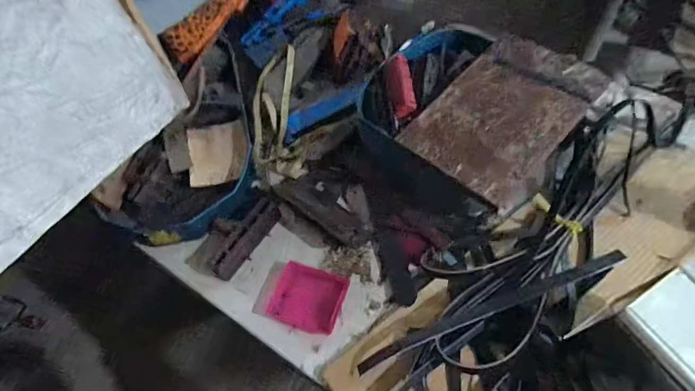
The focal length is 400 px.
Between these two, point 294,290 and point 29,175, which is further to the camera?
point 294,290

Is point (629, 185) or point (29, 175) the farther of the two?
point (629, 185)

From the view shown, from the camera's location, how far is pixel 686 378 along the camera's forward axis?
39.8 cm

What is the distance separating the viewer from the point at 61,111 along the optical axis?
542 mm

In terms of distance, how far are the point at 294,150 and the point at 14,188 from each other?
0.41m

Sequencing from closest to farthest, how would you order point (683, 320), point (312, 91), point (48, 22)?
point (683, 320)
point (48, 22)
point (312, 91)

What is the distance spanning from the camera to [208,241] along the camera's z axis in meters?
0.70

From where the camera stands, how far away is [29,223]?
1.579ft

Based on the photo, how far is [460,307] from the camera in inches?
22.42

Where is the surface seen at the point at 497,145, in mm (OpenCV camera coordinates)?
(207, -68, 557)

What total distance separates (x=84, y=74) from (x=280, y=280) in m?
0.40

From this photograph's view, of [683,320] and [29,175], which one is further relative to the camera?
[29,175]

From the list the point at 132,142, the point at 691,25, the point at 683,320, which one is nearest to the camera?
the point at 683,320

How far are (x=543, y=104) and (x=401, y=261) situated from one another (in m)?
0.31

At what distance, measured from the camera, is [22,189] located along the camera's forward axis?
499mm

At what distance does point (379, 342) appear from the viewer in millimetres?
581

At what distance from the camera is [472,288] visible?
0.58 meters

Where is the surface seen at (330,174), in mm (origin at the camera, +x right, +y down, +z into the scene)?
(-30, -38, 733)

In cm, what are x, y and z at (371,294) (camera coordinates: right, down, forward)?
(3.8, 15.4, 63.3)

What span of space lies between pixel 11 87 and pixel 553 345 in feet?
2.47

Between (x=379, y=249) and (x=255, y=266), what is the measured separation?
20.9 centimetres

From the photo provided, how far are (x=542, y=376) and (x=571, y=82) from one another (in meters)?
0.41

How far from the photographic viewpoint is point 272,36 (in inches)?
34.76
